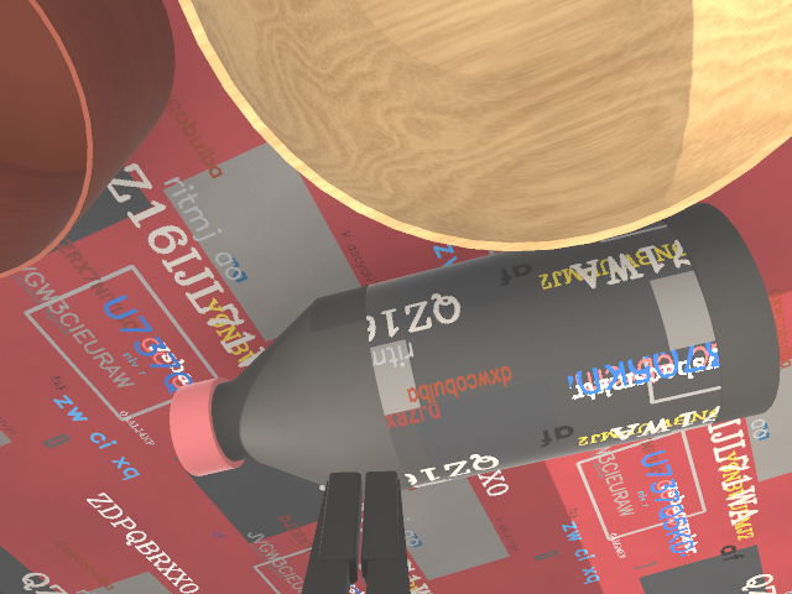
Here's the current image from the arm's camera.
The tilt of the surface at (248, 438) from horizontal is 33 deg.
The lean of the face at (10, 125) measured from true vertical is 90 deg.
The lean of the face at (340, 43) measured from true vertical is 33 deg.
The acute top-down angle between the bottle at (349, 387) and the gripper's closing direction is 13 deg.
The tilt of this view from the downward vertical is 32 deg.
